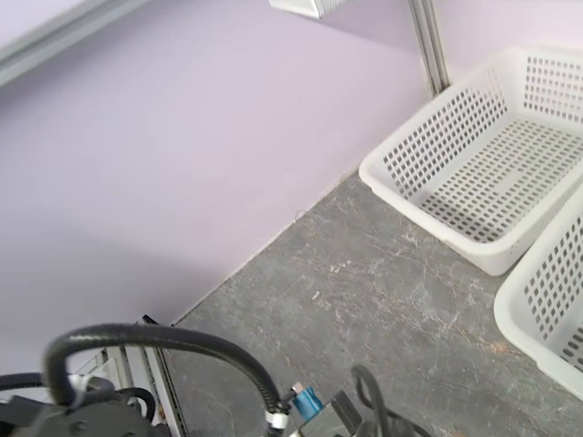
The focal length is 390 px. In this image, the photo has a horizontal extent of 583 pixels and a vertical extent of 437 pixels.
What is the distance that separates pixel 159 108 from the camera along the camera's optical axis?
622 millimetres

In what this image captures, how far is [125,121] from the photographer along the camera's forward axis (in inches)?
24.05

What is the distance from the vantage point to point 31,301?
0.656 metres

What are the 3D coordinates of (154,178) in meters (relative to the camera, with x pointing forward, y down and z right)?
(0.657, -0.057, -0.200)

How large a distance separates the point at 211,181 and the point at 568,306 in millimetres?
560

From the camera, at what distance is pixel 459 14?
67.1cm

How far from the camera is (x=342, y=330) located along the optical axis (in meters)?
0.517

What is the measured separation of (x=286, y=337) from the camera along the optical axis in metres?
0.560

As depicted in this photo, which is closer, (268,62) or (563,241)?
(563,241)

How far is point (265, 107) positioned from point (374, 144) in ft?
0.839

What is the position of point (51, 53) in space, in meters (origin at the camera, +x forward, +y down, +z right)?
(0.533, -0.181, -0.270)

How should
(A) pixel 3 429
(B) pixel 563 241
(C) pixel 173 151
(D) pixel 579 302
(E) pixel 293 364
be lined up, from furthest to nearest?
(C) pixel 173 151 > (E) pixel 293 364 > (D) pixel 579 302 > (B) pixel 563 241 > (A) pixel 3 429

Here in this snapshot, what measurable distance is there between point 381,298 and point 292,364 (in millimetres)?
144

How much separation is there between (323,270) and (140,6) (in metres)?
0.407

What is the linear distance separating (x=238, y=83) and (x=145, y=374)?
1.466 feet

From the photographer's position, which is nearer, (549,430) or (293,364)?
(549,430)

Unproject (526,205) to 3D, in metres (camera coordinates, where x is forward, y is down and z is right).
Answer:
(0.479, -0.017, 0.325)

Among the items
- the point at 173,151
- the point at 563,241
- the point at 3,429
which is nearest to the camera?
the point at 3,429

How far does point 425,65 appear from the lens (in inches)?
31.16

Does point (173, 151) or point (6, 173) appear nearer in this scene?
point (6, 173)

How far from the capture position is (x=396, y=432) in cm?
8.3

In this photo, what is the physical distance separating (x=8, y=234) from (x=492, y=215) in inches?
25.74

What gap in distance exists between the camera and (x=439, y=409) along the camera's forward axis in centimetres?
38.5
